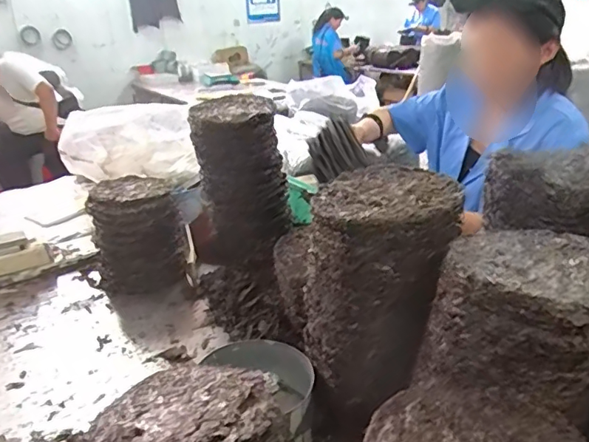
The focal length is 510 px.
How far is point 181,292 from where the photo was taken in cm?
123.7

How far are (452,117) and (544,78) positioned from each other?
238 millimetres

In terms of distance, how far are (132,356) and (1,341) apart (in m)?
0.308

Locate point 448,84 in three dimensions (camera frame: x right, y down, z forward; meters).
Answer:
(0.414, -0.365, 1.361)

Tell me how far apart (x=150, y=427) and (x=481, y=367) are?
35.3cm

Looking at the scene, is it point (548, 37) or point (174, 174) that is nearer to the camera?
point (548, 37)

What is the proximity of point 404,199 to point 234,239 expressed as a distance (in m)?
0.705

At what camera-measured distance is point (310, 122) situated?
2.733 metres

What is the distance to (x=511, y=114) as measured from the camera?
50.32 inches

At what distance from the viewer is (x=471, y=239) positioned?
2.058ft

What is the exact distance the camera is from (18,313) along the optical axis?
1.202 m

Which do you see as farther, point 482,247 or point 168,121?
point 168,121

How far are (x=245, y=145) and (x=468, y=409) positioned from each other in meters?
0.837

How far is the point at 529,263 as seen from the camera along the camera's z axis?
0.565 metres

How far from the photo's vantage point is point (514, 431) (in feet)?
1.552

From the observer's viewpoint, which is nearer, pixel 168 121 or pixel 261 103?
pixel 261 103

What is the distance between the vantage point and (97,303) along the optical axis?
121.4cm

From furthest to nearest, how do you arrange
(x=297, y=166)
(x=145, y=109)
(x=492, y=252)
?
1. (x=297, y=166)
2. (x=145, y=109)
3. (x=492, y=252)

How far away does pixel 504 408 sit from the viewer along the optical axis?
50.4 centimetres

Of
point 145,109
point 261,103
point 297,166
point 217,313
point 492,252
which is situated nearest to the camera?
point 492,252

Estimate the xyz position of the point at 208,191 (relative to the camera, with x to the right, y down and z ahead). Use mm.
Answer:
(-220, -75, 1306)

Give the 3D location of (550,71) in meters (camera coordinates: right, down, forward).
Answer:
(0.596, -0.349, 1.184)

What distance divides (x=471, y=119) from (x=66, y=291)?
1.123m
